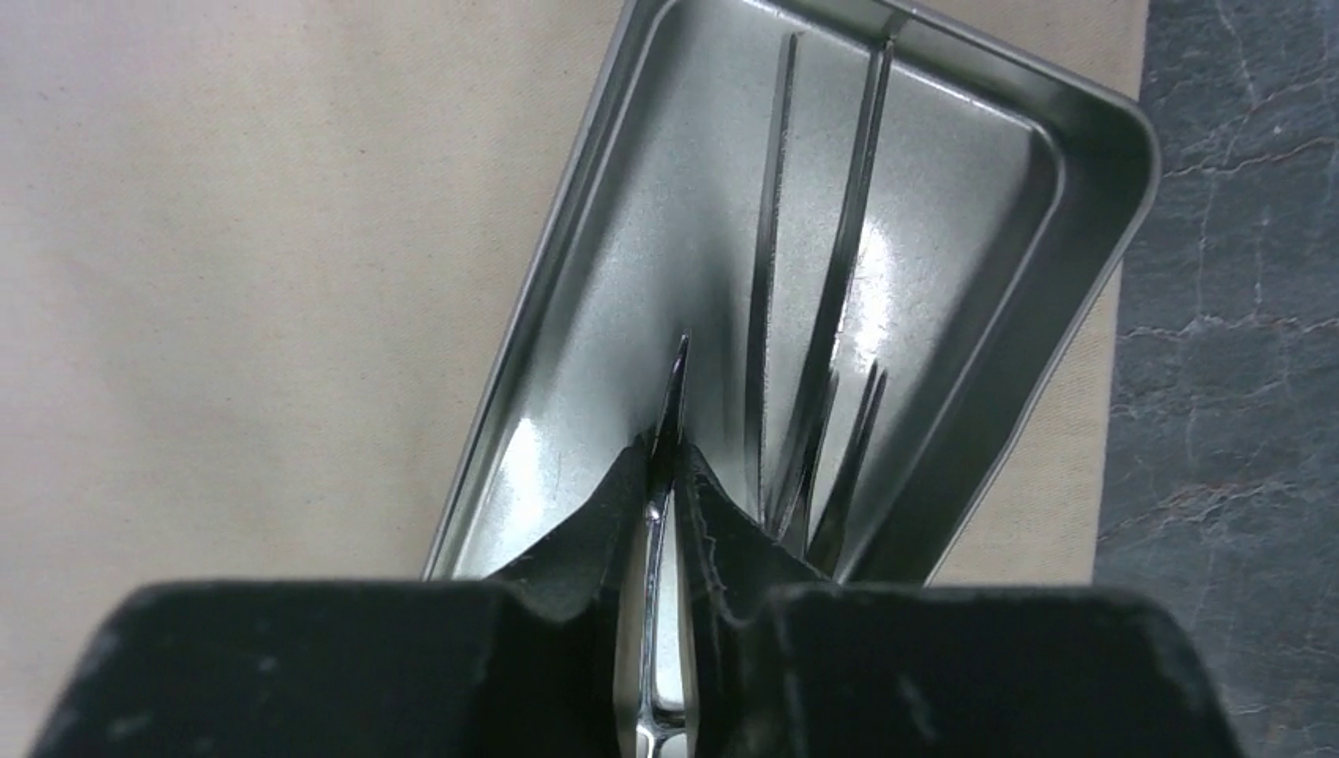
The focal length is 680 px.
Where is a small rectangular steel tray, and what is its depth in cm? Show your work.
Pixel: (1011, 165)
Endpoints: (540, 244), (1023, 419)
Size in the image = √((1023 - 540)² + (419 - 244)²) = 514 px
Actual size ≈ 10.6 cm
Distance from the camera = focal length × actual size / size in the image = 680 × 10.6 / 514 = 14.0 cm
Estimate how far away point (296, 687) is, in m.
0.031
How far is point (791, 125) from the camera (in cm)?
13.1
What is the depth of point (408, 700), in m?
0.030
